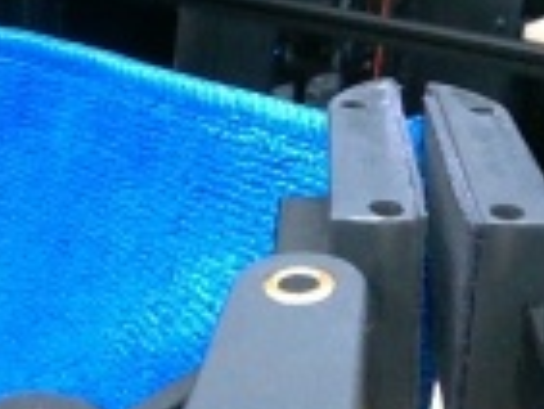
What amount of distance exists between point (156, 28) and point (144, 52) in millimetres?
53

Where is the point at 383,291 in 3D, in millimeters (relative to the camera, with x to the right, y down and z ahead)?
(11, 8, 82)

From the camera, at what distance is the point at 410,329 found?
8.3 cm

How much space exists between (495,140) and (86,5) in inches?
62.48

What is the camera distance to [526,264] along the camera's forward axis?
3.10 inches

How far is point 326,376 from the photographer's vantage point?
62mm

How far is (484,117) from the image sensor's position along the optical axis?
102 millimetres

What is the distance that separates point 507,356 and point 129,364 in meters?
0.094

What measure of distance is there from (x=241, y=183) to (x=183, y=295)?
0.078 ft

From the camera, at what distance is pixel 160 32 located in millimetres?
1539

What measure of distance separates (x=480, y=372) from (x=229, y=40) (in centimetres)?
162.2

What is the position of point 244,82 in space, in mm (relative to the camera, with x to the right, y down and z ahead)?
(-52, -246, 1683)

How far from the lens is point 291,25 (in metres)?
1.244

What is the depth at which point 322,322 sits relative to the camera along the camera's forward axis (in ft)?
0.222

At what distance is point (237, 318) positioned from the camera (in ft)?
0.225

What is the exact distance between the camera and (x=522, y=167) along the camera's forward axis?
88mm

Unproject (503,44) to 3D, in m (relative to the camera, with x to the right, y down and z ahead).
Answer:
(0.310, -0.214, 1.089)
